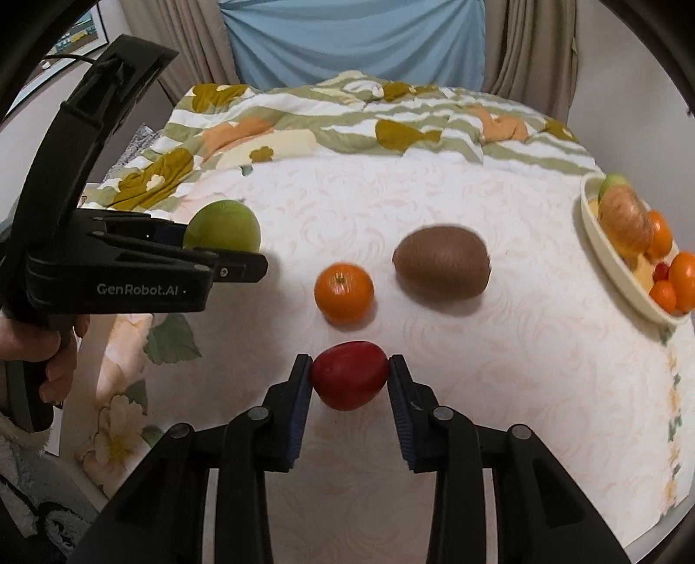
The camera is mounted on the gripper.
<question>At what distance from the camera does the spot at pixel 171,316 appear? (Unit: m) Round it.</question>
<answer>~0.19 m</answer>
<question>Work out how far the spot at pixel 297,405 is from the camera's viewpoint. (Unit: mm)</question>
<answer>~84 mm</answer>
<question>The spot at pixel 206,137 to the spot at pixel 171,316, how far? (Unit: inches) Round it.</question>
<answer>~30 in</answer>
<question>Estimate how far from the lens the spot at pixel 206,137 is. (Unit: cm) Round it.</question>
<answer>~66 cm</answer>
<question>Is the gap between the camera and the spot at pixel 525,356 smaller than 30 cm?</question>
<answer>Yes</answer>
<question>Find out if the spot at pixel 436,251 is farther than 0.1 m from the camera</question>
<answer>Yes</answer>
